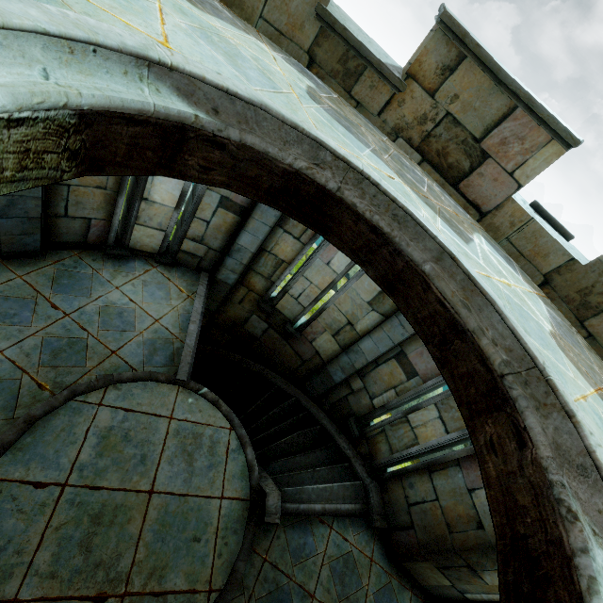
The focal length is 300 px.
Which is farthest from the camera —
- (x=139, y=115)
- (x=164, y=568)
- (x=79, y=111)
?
(x=164, y=568)

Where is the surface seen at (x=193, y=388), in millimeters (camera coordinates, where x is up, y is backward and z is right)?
(-1518, -5250, -1879)

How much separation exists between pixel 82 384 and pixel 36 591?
223 centimetres

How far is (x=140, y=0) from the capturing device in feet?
6.63

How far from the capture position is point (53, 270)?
5.12m

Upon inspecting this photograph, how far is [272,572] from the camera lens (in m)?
4.36

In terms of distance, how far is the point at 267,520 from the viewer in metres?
4.50

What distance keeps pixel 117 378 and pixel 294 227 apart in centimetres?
402

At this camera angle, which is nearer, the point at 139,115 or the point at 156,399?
the point at 139,115

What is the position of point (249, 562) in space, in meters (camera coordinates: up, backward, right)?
(-3.70, -4.27, -0.74)

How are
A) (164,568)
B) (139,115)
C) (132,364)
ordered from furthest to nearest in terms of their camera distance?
(132,364) → (164,568) → (139,115)

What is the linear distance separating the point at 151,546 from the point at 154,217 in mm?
5086

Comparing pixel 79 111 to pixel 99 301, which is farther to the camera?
pixel 99 301

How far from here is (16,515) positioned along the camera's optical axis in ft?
11.0

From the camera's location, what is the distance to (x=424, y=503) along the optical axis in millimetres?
5145

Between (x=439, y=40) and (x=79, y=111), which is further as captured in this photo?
(x=439, y=40)

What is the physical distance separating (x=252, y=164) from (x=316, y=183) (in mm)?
537

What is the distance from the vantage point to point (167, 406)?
4867mm

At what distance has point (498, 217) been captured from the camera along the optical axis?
453 cm

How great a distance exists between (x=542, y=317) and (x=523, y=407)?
177 centimetres

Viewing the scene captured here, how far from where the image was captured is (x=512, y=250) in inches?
177

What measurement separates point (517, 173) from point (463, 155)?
777mm

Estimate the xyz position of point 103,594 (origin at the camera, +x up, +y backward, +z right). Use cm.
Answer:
(-327, -336, -221)
